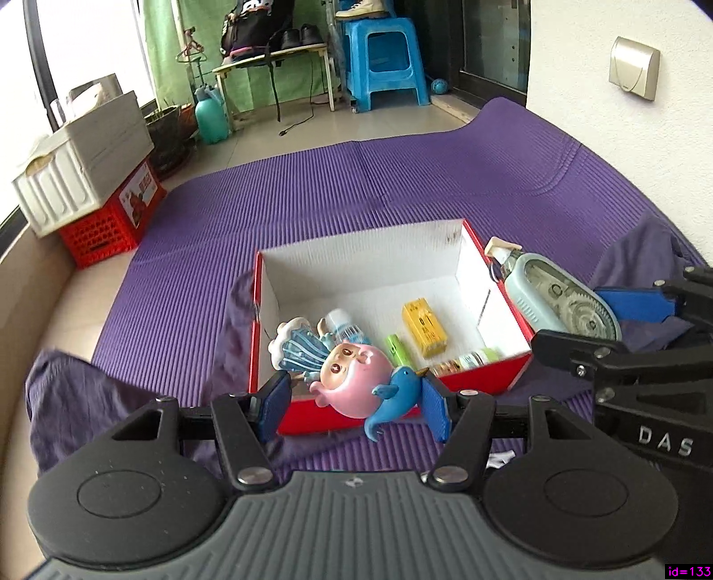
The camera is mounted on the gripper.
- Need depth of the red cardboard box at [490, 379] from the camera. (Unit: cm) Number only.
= 31.2
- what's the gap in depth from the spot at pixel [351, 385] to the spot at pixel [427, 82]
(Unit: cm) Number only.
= 118.1
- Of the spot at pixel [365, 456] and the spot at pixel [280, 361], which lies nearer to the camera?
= spot at pixel [280, 361]
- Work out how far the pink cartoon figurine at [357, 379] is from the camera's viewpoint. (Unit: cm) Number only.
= 12.6
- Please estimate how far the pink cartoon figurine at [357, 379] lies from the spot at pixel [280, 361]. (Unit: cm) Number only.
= 3.7
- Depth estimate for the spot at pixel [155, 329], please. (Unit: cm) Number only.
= 51.1
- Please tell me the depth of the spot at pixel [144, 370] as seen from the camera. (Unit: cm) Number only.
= 45.0
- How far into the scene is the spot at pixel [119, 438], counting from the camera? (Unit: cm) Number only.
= 6.7
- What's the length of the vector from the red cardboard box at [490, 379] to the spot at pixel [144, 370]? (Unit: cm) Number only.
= 49.4
